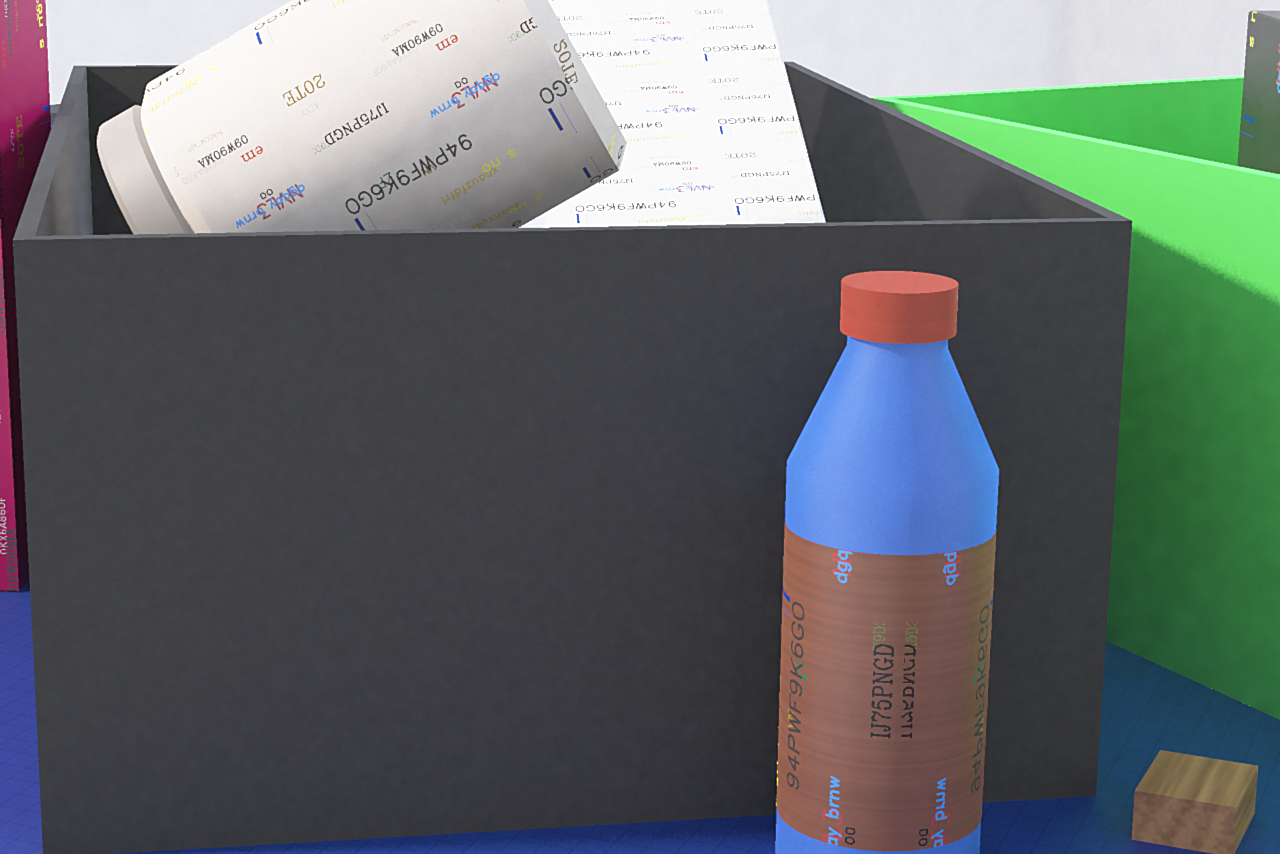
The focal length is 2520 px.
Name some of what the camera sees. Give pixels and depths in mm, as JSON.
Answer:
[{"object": "bottle", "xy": [887, 589], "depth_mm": 641}]

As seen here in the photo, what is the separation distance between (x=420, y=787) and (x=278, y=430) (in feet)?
0.360

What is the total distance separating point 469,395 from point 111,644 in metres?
0.116

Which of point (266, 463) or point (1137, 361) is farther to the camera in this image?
point (1137, 361)

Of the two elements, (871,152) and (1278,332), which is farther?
(871,152)

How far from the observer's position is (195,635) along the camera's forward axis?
67.6cm

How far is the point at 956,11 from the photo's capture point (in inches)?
189.26

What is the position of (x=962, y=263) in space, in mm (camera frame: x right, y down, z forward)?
(88, -45, 688)

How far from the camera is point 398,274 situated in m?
0.661

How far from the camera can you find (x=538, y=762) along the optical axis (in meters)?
0.702

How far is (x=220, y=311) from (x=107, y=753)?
0.126 meters

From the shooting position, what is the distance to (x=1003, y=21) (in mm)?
4852

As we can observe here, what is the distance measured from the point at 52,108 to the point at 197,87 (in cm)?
49.1

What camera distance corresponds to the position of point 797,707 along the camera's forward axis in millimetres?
664

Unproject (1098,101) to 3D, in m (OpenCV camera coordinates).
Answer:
(0.183, -0.130, 1.003)

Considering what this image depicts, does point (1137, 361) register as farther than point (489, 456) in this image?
Yes

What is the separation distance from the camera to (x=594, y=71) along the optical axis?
0.898 meters

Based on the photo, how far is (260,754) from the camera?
687mm
